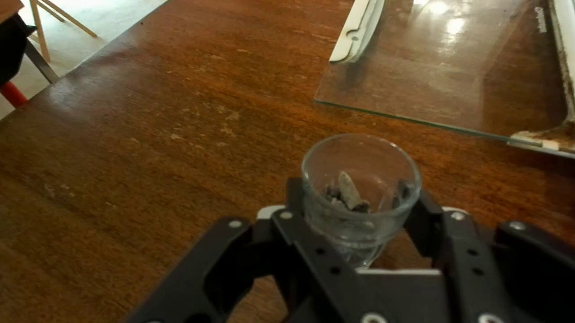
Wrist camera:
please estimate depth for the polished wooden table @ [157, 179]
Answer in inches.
9.5 inches.

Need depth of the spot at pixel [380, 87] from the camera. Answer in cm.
27.8 centimetres, roughly.

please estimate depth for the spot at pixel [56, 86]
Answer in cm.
32.8 centimetres from the camera.

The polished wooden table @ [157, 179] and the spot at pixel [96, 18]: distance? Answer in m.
It's about 2.281 metres.

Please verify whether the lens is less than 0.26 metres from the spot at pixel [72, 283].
yes

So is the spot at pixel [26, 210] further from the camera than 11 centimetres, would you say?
yes

